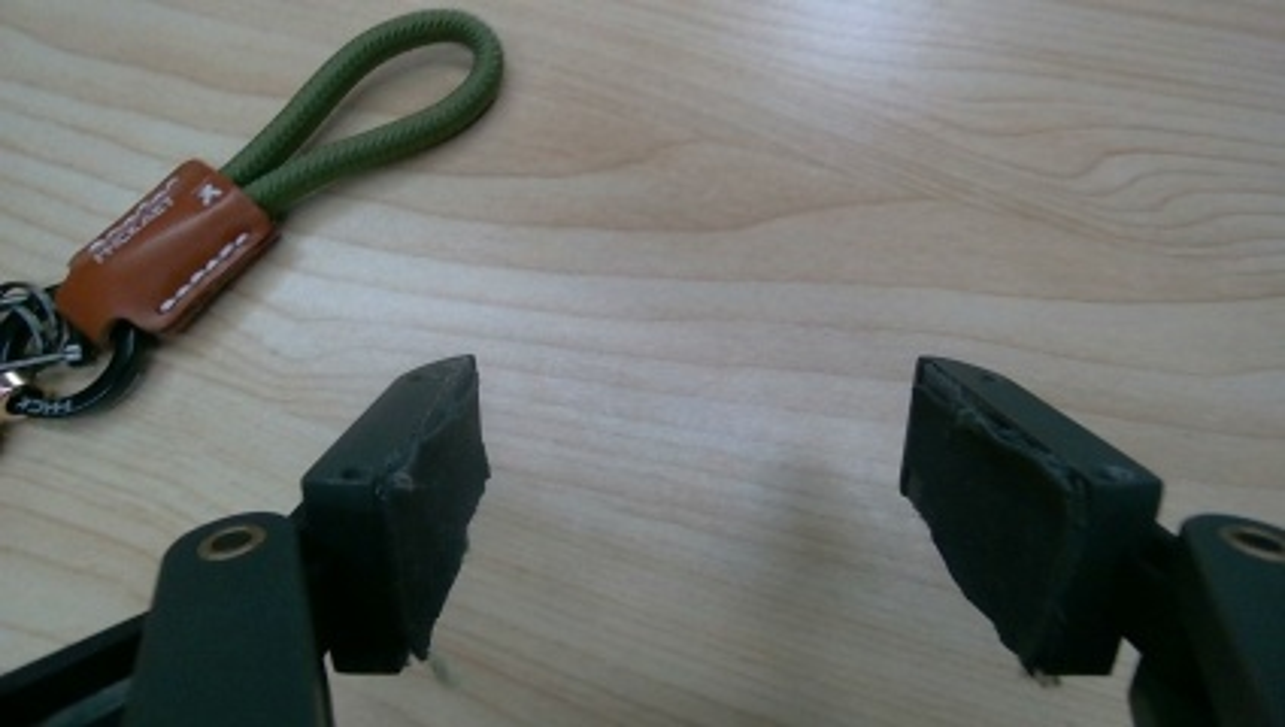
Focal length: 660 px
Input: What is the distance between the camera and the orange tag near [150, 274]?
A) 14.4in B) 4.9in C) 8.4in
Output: B) 4.9in
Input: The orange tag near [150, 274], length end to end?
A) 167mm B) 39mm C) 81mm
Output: B) 39mm
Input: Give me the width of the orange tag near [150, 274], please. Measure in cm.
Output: 2.3cm
